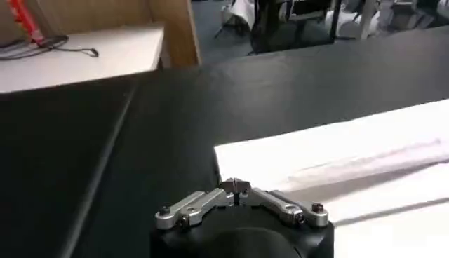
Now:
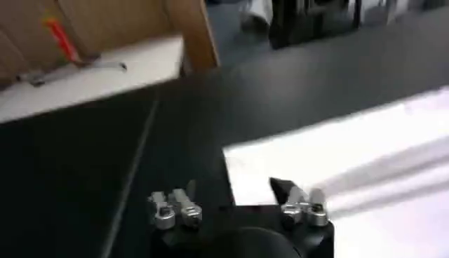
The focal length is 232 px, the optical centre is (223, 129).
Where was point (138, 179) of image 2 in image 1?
[104, 181]
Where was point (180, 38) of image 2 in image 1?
[161, 30]
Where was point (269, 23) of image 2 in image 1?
[250, 25]
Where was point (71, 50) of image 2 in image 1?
[33, 27]
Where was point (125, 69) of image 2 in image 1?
[96, 56]
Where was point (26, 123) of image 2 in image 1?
out of view
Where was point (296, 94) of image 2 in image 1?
[281, 99]
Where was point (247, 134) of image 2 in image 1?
[229, 137]
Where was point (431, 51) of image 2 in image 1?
[409, 69]
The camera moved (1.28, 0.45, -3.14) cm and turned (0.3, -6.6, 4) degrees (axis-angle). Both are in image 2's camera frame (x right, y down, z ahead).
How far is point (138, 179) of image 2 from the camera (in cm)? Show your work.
In image 1: (104, 181)
Lens distortion: small
Corrected for the turn = (104, 181) rotated by (-0.3, 6.6, -4) degrees = (140, 187)
Parallax in y = 187 - 179 = 8 px, too small to triangulate
Depth by eye ≈ 38.3 cm
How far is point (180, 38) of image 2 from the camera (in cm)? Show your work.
In image 1: (161, 30)
Lens distortion: small
Corrected for the turn = (161, 30) rotated by (-0.3, 6.6, -4) degrees = (183, 37)
Parallax in x = 183 - 180 = 3 px, too small to triangulate
Depth by eye ≈ 105.5 cm
